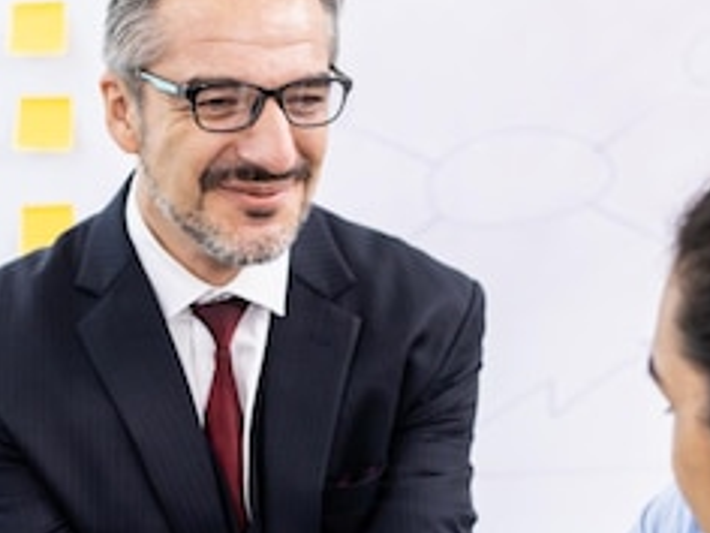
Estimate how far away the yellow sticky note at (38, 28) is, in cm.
408.6
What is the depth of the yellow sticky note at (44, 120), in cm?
408.6
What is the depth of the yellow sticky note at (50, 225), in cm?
409.4
